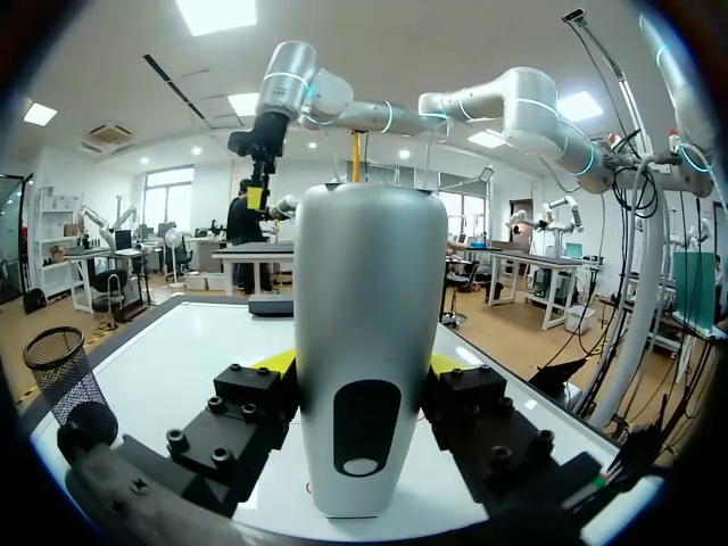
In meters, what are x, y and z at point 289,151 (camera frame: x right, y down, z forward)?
(-1.533, -2.356, 4.432)

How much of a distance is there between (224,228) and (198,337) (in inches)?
189.14

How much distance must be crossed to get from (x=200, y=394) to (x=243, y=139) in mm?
415

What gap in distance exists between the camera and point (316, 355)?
3.01 inches

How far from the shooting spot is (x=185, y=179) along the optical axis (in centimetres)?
429.4

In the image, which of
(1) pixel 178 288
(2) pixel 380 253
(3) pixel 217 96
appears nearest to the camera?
(2) pixel 380 253

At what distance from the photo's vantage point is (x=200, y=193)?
444.1cm

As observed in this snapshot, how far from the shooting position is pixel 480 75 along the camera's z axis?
1672 mm

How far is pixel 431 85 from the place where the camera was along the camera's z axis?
208.3 centimetres

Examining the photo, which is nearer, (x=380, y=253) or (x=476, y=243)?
(x=380, y=253)

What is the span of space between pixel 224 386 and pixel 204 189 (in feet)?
19.516

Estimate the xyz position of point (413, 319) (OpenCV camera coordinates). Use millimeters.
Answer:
(16, 17, 75)

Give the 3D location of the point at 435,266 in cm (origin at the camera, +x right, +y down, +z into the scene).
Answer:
(2.4, 0.0, 7.7)

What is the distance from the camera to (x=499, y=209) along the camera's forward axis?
5513 millimetres

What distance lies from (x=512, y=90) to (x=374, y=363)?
1.747 feet

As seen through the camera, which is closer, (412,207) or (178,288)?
(412,207)

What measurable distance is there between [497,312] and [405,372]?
126.01 inches

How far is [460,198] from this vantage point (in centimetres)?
533.1

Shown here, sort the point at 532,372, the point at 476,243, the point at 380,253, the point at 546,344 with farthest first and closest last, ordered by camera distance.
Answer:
the point at 476,243, the point at 546,344, the point at 532,372, the point at 380,253

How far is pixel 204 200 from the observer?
4491mm

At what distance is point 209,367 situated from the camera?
249mm

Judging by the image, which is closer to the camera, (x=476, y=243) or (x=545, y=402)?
(x=545, y=402)

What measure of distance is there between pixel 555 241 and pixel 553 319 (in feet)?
3.929
